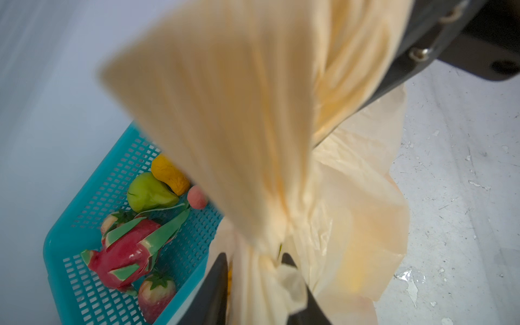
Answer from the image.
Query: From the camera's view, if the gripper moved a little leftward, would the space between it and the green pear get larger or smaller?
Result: Smaller.
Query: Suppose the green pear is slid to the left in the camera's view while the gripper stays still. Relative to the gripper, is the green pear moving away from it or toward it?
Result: Away from it.
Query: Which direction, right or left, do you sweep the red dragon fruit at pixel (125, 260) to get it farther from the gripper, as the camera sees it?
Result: Left.
